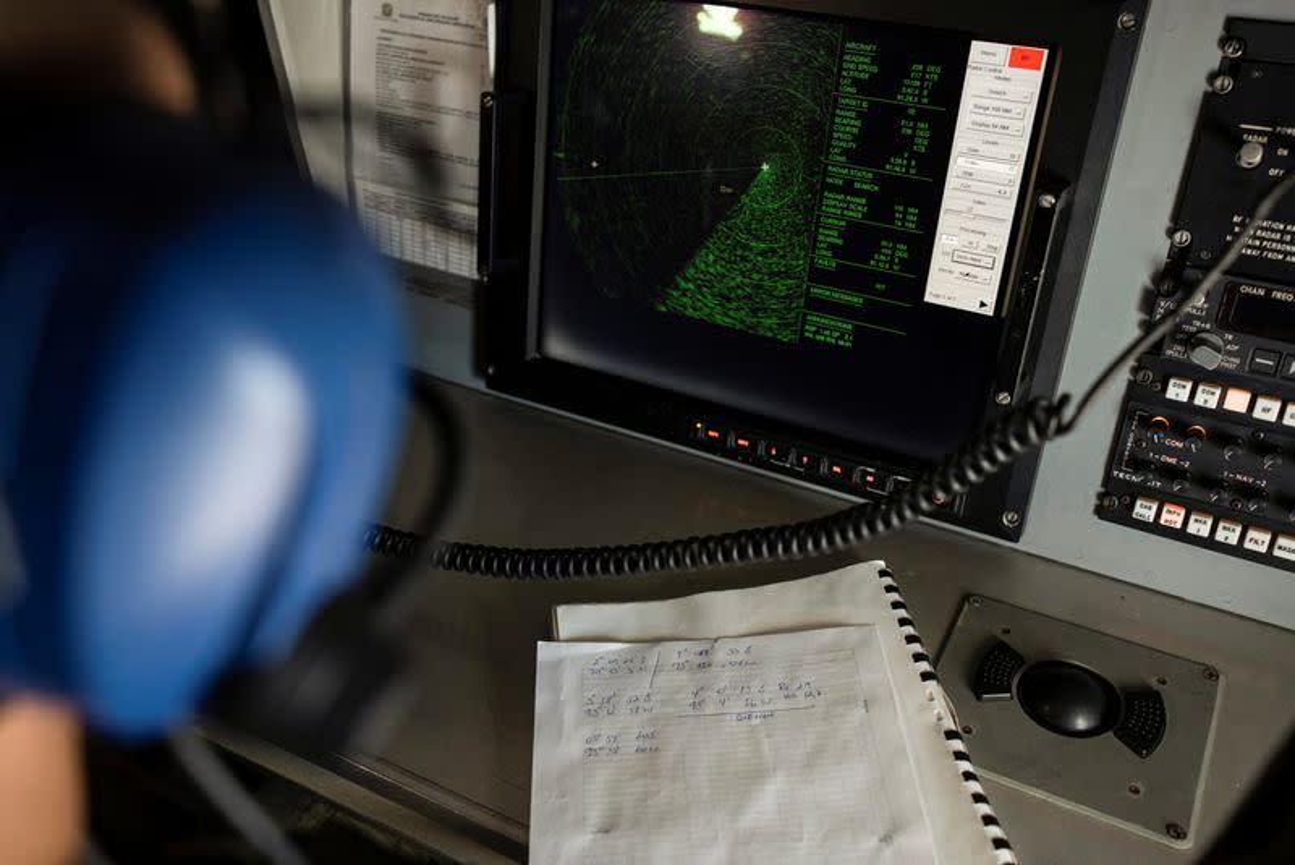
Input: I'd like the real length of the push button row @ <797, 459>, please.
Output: Lengthwise, the push button row @ <797, 459> comes in at around 13 centimetres.
